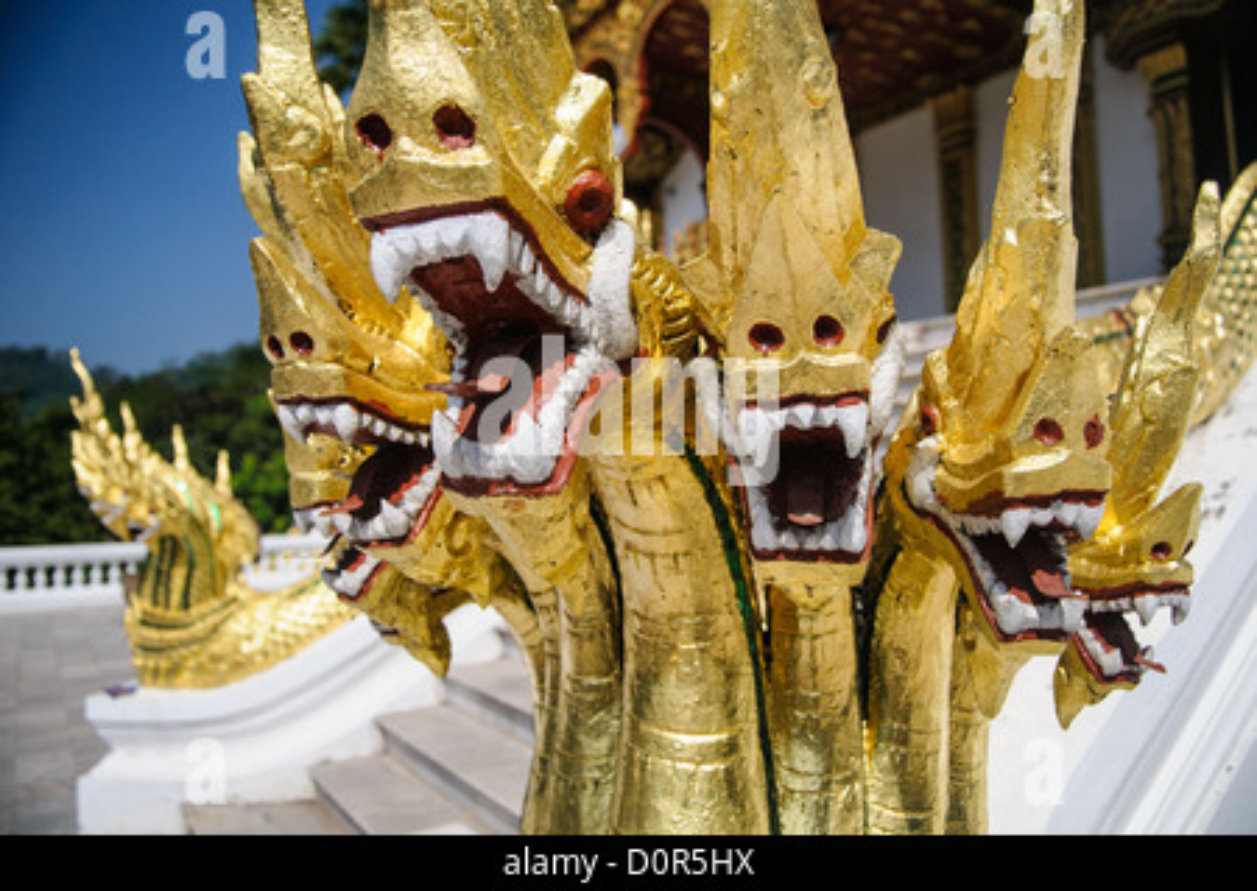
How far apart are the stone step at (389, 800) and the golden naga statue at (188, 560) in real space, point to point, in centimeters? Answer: It's about 116.4 centimeters.
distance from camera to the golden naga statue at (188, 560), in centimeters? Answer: It's 412.8 centimeters away.
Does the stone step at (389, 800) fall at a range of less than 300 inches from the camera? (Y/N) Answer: Y
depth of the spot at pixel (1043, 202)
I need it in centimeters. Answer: 162.8 centimeters or so.
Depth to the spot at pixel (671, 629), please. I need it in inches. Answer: Looks like 70.7 inches.
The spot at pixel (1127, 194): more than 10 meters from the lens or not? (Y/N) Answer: N
